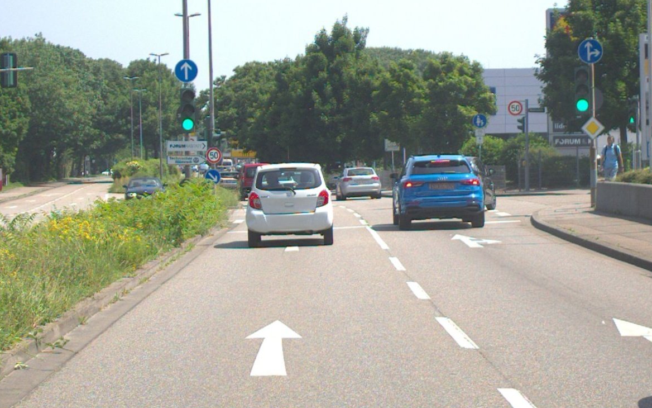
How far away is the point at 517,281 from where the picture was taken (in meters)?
24.4

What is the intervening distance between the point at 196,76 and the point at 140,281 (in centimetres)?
2599

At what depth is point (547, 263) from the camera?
1125 inches

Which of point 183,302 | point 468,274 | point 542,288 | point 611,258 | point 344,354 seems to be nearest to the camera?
point 344,354

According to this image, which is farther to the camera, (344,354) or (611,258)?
(611,258)

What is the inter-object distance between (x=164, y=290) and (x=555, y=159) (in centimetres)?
5734

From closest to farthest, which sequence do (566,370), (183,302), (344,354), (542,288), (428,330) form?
(566,370)
(344,354)
(428,330)
(183,302)
(542,288)

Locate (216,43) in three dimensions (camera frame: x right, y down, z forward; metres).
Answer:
(-2.78, -4.06, 48.68)

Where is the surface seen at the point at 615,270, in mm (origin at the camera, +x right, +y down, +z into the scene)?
(4038, 922, 26764)

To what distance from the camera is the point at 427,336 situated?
1699cm

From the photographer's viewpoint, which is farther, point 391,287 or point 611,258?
point 611,258

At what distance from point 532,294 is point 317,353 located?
23.8ft

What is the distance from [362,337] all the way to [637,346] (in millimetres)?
2423

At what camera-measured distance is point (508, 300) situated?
2140 cm

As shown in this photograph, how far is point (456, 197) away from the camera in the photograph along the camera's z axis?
40.5 m

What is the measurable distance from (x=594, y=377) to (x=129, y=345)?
4.32m

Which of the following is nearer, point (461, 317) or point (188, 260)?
point (461, 317)

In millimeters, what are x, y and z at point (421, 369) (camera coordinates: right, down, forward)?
(705, 1217, 14180)

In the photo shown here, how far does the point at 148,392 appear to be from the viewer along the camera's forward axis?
12909 millimetres

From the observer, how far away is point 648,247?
30389 millimetres

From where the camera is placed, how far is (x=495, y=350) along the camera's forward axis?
51.2 ft

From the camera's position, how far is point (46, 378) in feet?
45.2

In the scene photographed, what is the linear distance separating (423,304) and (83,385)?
8021mm
